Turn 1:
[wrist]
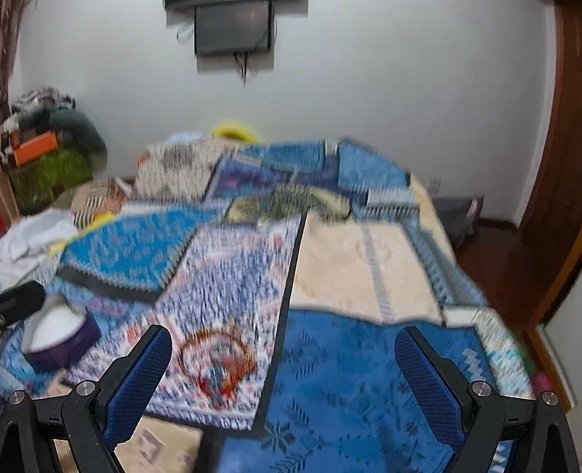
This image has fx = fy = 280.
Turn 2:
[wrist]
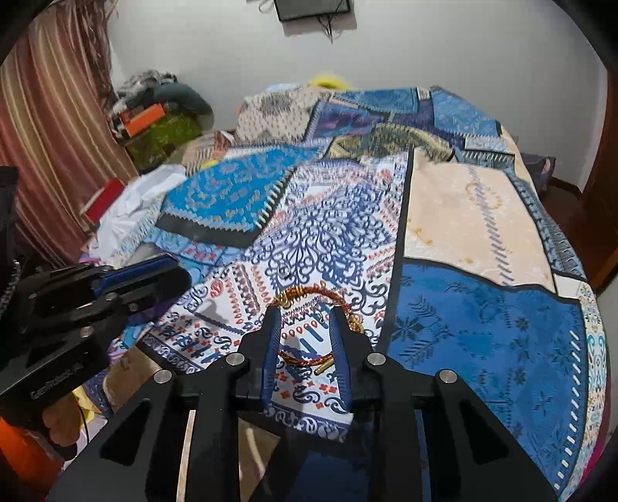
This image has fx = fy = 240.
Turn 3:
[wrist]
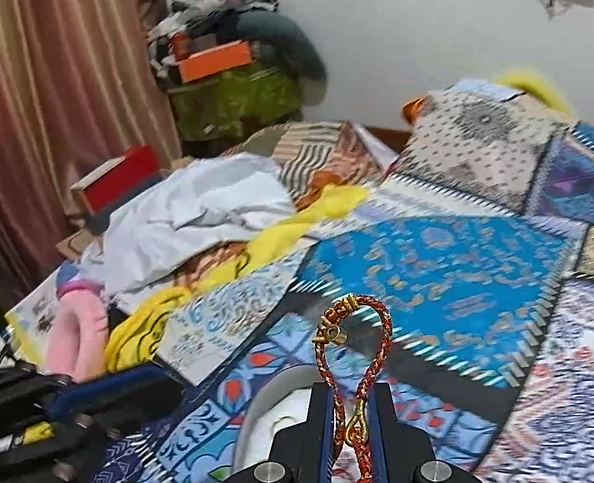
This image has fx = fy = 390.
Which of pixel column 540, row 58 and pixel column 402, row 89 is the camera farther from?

pixel column 402, row 89

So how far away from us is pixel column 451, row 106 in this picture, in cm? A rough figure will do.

61

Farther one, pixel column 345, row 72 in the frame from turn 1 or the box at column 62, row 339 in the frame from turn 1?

pixel column 345, row 72 in the frame from turn 1

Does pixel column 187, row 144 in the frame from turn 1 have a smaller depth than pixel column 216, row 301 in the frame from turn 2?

No

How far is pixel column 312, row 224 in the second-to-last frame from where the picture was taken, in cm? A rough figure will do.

20

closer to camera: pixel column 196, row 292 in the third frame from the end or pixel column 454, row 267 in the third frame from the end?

pixel column 196, row 292 in the third frame from the end

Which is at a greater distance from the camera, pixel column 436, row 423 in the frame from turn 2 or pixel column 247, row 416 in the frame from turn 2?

pixel column 247, row 416 in the frame from turn 2

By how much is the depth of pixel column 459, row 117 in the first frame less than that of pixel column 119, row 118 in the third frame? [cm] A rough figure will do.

26

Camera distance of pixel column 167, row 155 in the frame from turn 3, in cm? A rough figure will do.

178

